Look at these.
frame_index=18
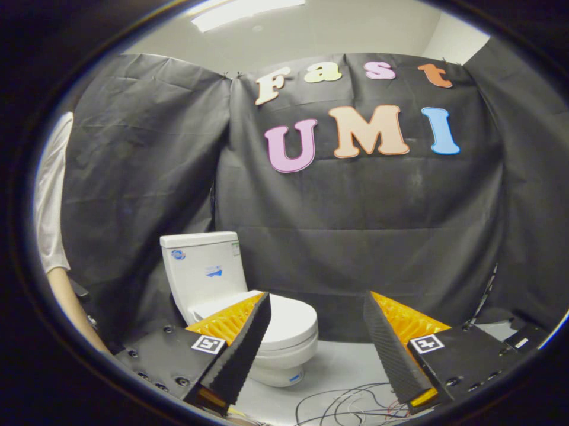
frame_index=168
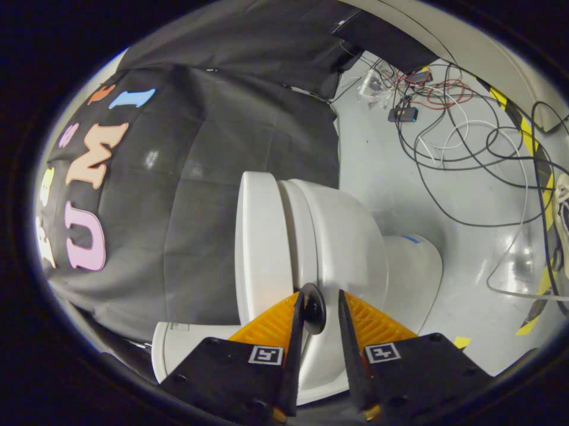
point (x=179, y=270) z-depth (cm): 62
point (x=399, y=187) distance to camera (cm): 47
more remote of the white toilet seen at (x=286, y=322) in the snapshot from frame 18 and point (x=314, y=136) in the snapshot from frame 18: point (x=314, y=136) in the snapshot from frame 18
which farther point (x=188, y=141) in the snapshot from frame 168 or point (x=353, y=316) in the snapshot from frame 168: point (x=188, y=141) in the snapshot from frame 168
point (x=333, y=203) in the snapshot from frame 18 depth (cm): 85
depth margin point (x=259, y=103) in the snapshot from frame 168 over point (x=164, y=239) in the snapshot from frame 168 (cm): 19
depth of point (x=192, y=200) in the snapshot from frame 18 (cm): 99
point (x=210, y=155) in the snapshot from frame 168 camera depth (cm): 73
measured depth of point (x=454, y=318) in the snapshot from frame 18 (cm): 54
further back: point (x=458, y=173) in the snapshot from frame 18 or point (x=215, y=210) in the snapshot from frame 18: point (x=215, y=210) in the snapshot from frame 18
